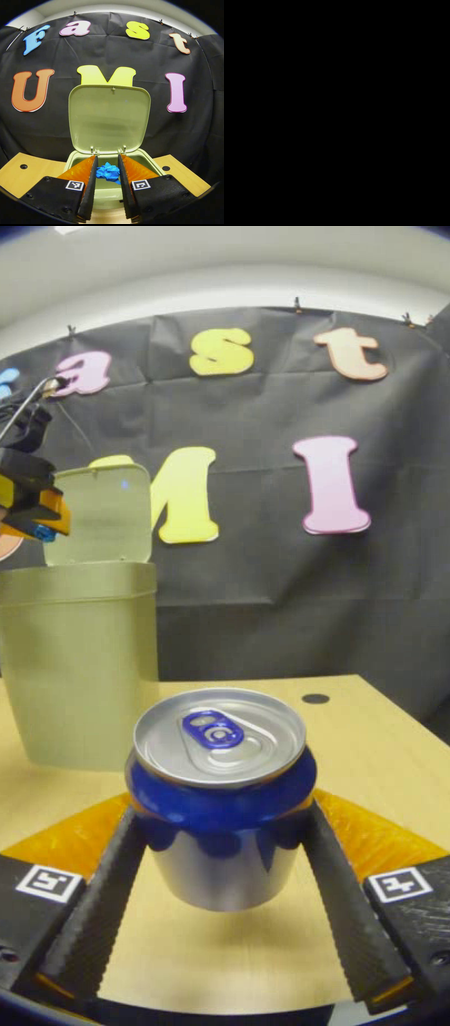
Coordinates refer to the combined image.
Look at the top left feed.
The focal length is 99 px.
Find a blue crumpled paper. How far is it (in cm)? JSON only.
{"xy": [107, 172], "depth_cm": 11.0}
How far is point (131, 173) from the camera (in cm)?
8.5
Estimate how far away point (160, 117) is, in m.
0.57
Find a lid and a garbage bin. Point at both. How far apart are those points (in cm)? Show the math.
Lid: at (109, 119), depth ≈ 20.4 cm
Garbage bin: at (150, 160), depth ≈ 19.7 cm
Difference in the image plane ≈ 14.8 cm
Depth difference = 20.4 - 19.7 = 0.7 cm
Total distance = √(difference in the image plane² + depth difference²) = √(14.8² + 0.7²) = 14.8 cm
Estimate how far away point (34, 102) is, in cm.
43.5
